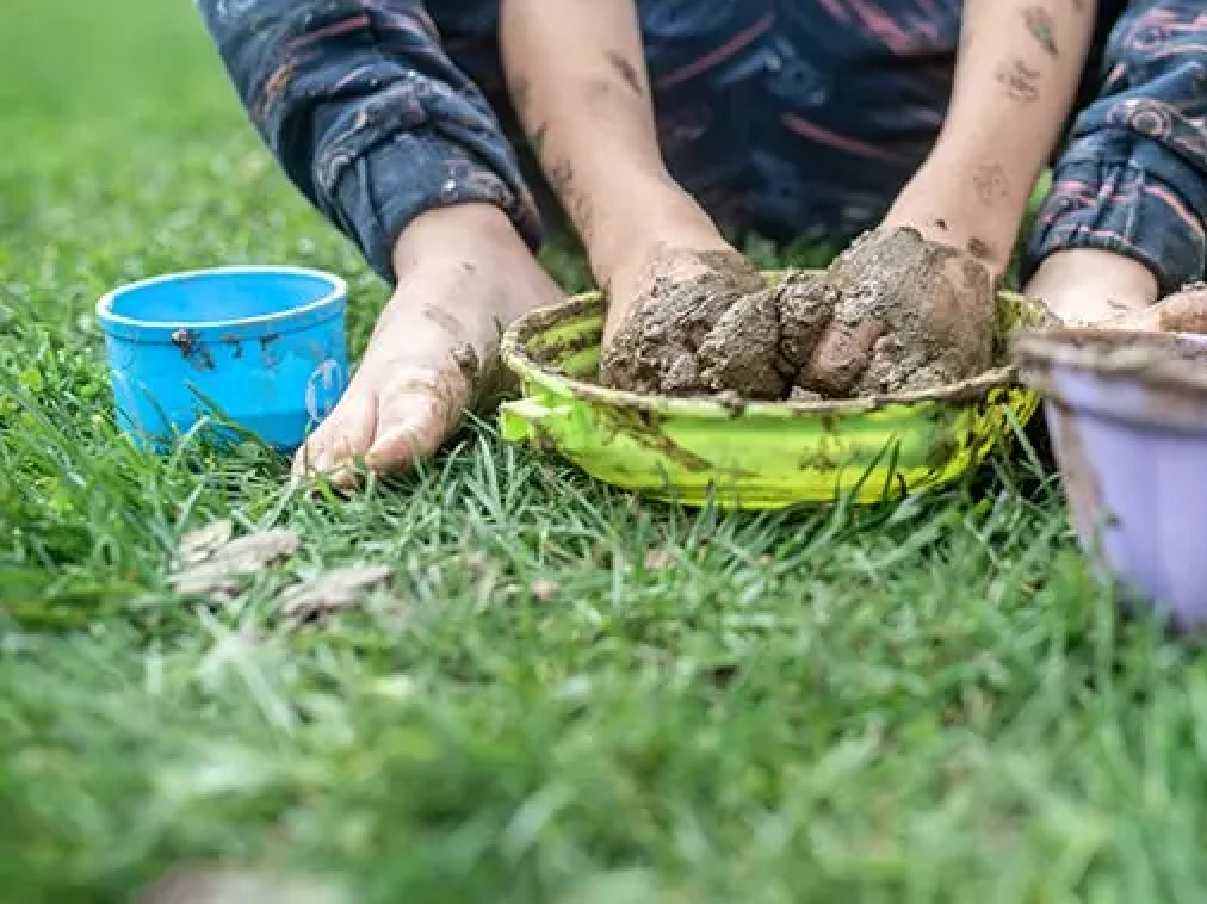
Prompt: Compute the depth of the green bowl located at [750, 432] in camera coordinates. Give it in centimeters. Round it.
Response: Estimated at 97 cm.

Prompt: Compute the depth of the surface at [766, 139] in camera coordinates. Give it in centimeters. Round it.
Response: Estimated at 132 cm.

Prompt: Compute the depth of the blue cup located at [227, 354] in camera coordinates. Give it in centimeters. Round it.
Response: Estimated at 106 cm.

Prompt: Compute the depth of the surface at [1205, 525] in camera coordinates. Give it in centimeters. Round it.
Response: Estimated at 86 cm.

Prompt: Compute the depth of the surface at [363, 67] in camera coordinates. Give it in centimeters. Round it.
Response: Estimated at 114 cm.

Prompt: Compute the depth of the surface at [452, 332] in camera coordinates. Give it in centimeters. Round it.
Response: Estimated at 108 cm.

